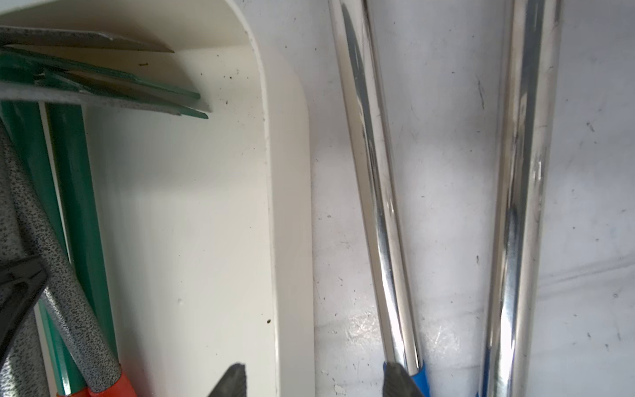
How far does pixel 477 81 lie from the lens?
162mm

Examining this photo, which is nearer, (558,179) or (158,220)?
(558,179)

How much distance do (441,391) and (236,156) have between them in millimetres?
199

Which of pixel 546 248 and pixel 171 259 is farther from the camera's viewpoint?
pixel 171 259

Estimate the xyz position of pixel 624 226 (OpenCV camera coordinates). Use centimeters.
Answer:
(15.4, 1.3, 14.8)

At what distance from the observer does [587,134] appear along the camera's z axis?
15.0 centimetres

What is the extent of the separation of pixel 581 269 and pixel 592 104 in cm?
7.8

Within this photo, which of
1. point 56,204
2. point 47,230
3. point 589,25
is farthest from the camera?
point 56,204

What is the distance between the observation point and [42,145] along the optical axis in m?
0.208

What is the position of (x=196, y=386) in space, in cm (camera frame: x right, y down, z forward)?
(-10.4, 15.0, 24.7)

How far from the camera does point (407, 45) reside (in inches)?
6.73

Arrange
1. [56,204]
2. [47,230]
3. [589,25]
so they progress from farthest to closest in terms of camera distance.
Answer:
[56,204] > [47,230] > [589,25]

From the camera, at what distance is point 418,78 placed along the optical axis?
0.561 ft

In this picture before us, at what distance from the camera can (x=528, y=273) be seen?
147mm

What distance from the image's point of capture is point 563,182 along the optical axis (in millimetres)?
155

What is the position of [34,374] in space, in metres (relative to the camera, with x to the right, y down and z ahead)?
(-0.175, 0.102, 0.178)

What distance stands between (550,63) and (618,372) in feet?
0.506

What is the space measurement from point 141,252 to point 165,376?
0.349 feet

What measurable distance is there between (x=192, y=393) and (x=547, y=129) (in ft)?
1.003

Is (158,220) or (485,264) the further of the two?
(158,220)

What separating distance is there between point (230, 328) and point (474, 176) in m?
0.199

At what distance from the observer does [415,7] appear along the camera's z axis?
6.61 inches

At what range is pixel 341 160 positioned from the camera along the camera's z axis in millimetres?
190
